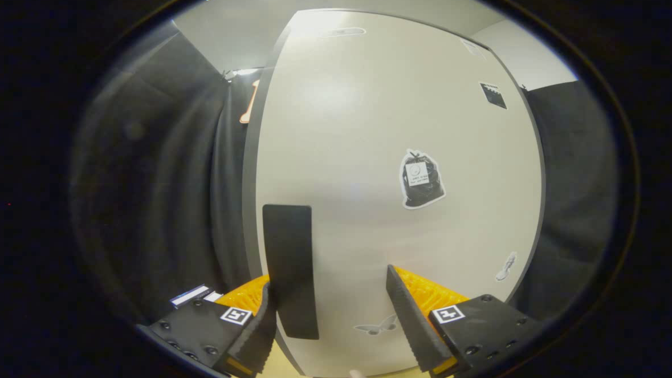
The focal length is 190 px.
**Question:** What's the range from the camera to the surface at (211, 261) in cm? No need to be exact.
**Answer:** about 62 centimetres

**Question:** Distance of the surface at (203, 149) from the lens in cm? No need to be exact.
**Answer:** about 64 centimetres

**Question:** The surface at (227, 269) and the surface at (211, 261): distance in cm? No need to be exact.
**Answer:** about 8 centimetres

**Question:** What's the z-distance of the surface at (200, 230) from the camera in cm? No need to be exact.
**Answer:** about 61 centimetres

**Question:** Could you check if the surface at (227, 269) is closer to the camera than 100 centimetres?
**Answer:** yep

